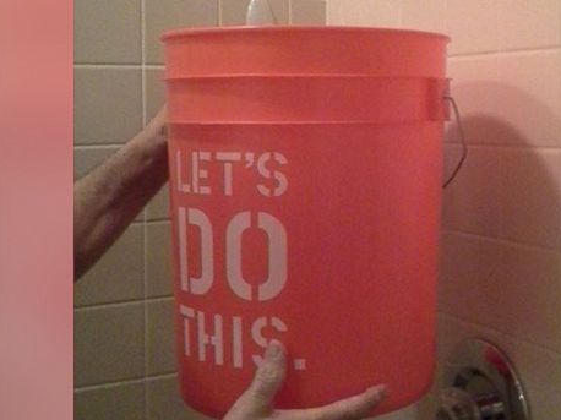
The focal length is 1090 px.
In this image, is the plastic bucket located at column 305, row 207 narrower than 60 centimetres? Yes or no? yes
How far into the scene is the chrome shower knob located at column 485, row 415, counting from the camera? 127.5 centimetres
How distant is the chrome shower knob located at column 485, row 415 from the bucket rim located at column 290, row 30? 53.4 centimetres
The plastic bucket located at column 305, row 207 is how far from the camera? 104.7 centimetres
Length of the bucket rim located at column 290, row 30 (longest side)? 28.8 centimetres
